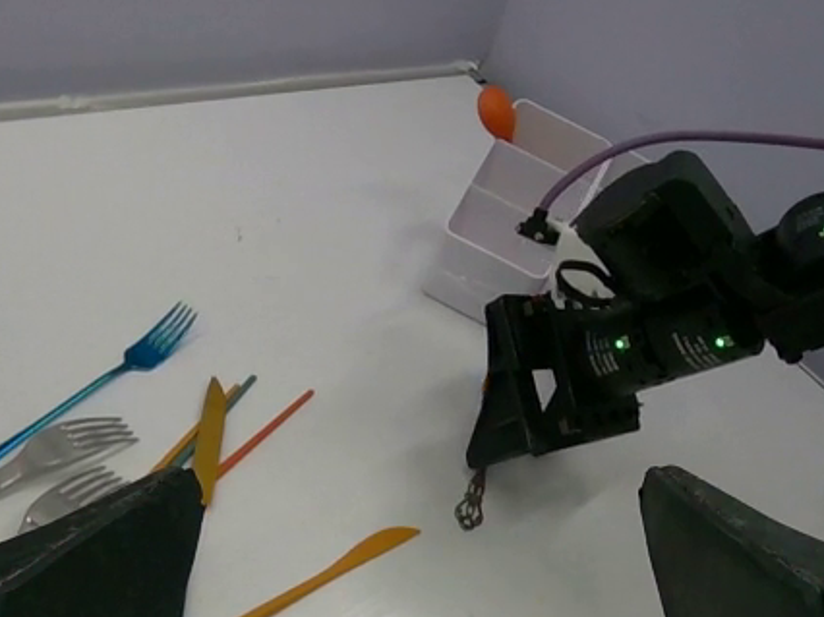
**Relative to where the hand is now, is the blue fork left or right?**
left

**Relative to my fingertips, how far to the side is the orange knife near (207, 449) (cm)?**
left: 14.8 cm

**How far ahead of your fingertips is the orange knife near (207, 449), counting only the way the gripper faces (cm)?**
19.9 cm

